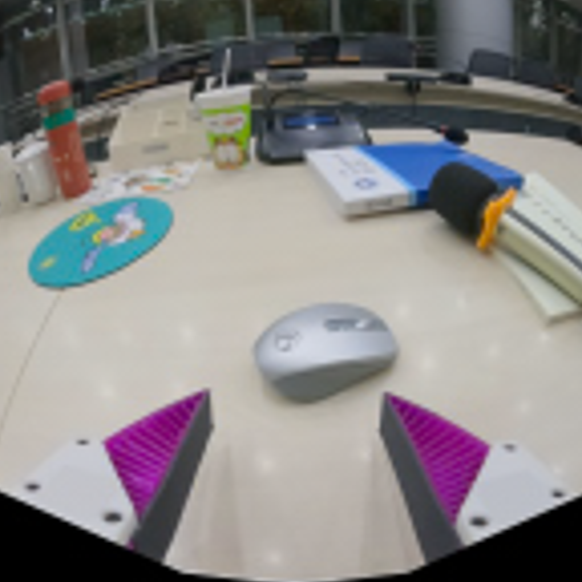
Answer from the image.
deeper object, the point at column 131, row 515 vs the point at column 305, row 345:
The point at column 305, row 345.
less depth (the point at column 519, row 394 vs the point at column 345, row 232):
The point at column 519, row 394.
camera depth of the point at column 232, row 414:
22.3 cm.
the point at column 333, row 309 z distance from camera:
25.2 cm.
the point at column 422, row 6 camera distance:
391.0 cm.
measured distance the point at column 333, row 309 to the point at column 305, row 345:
4.0 cm.
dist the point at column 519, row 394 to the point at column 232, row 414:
20.3 cm.
